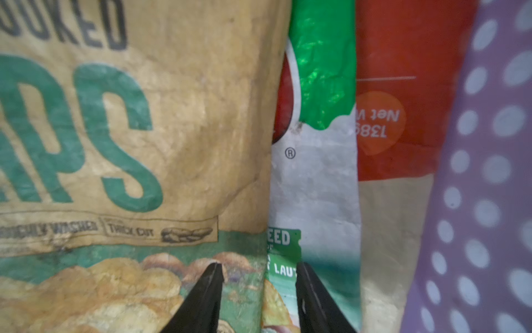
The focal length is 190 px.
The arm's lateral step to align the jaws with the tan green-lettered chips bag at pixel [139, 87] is 3.7 cm to the left.
